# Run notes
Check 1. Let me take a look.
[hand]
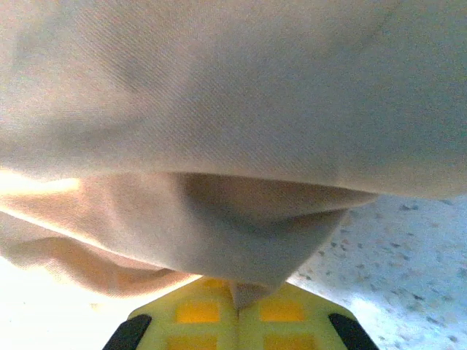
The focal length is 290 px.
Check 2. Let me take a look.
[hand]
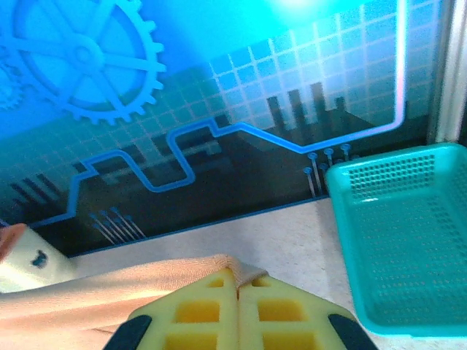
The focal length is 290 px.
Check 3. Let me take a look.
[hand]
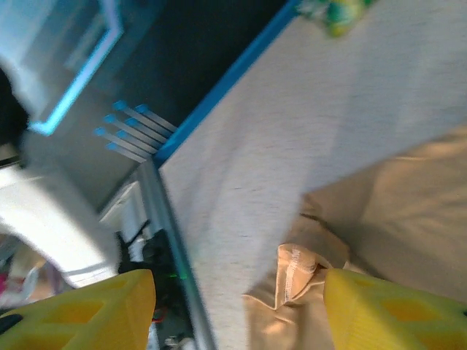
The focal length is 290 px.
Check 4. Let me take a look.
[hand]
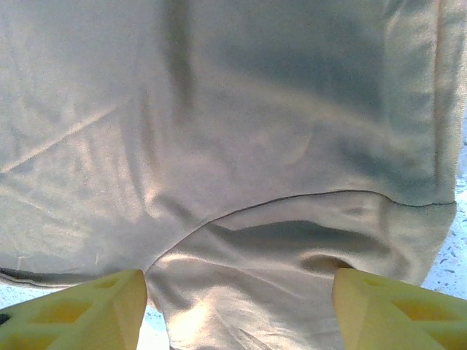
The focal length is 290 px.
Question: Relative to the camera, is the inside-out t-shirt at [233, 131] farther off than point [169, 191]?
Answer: no

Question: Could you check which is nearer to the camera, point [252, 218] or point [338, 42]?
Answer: point [338, 42]

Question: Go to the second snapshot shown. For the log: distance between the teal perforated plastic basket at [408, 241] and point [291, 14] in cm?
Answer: 47.3 centimeters

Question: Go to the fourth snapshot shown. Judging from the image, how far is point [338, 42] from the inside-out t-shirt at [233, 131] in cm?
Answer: 5.5 centimeters

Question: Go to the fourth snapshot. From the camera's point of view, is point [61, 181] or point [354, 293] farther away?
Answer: point [61, 181]

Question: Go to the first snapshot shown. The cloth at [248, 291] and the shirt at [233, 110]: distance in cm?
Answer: 4.6 centimeters

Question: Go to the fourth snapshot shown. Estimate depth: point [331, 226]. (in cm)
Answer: 13.0 centimeters

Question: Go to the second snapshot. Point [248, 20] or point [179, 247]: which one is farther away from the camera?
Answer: point [179, 247]

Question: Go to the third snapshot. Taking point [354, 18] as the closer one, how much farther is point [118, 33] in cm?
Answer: 7.8 centimeters

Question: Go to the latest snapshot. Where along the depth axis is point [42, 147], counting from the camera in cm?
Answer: 18.2 centimeters

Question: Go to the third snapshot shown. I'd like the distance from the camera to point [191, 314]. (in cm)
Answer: 41.2 centimeters

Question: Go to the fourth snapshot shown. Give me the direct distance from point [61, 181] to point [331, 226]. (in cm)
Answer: 17.1 centimeters

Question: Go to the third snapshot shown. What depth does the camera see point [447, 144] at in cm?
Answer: 28.3 centimeters

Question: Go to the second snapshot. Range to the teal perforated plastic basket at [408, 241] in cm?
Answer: 55.8 centimeters

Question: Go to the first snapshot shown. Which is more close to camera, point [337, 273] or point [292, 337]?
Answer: point [292, 337]

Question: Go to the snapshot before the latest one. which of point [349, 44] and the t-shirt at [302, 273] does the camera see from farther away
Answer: point [349, 44]

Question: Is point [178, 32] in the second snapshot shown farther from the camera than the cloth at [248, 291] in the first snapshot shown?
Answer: yes

